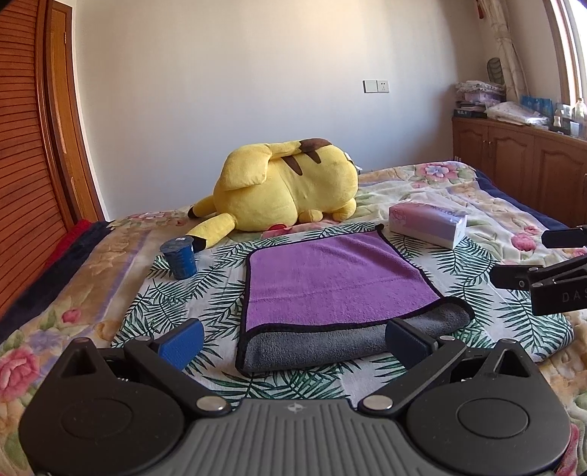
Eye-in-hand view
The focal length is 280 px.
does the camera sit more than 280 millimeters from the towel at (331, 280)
yes
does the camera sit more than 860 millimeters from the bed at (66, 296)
no
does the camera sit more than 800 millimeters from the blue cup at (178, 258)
no
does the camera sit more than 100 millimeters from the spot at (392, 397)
no
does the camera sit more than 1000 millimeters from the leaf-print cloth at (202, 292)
no
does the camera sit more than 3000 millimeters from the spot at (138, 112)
no
